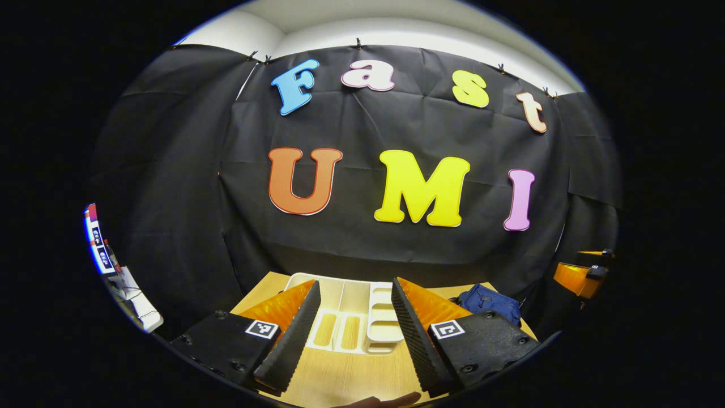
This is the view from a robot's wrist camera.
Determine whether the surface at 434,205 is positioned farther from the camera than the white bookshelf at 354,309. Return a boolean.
True
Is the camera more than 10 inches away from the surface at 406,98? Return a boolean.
True
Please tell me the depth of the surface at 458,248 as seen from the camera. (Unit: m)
0.724 metres.
